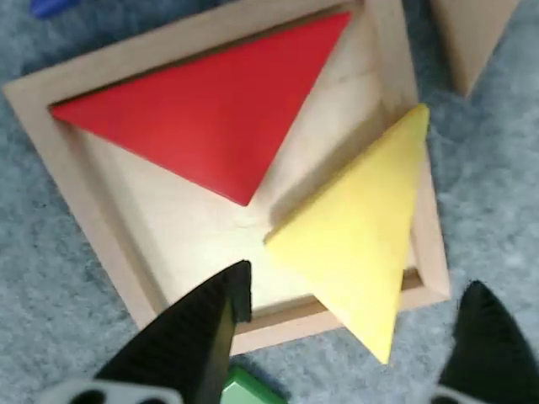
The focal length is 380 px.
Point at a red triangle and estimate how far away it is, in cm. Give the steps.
Location: (212, 117)
Endpoints: (199, 59), (246, 205)
Apparent size = √((246 - 199)² + (205 - 59)²) = 153 px
Physical size ≈ 4.9 cm
Distance from the camera = focal length · physical size / apparent size = 380 · 4.9 / 153 = 12.2 cm
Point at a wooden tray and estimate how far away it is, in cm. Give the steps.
Location: (160, 233)
Endpoints: (192, 17), (303, 336)
Apparent size = √((303 - 192)² + (336 - 17)²) = 338 px
Physical size ≈ 12.3 cm
Distance from the camera = focal length · physical size / apparent size = 380 · 12.3 / 338 = 13.8 cm
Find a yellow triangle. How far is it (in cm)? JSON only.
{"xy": [347, 239], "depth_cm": 13.6}
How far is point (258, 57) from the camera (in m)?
0.115
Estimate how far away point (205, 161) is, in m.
0.127
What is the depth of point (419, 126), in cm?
12.1
